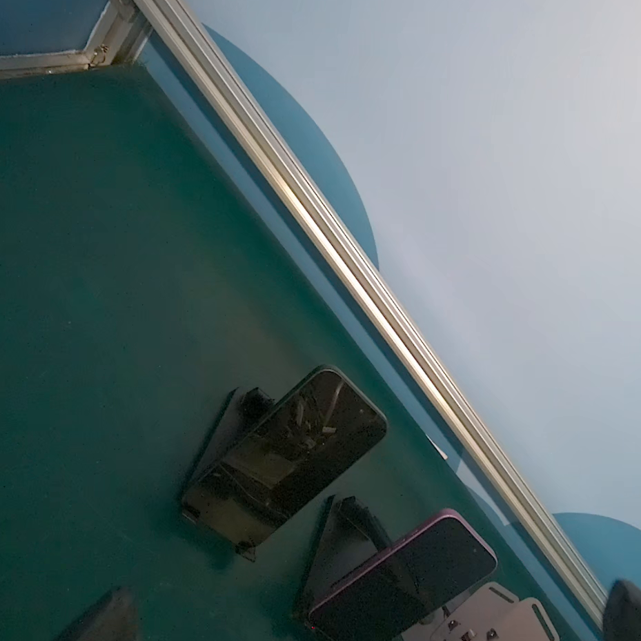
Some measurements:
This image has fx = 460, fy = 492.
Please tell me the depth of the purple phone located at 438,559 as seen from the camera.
34.7 centimeters.
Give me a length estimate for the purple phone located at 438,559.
14.4 centimeters.
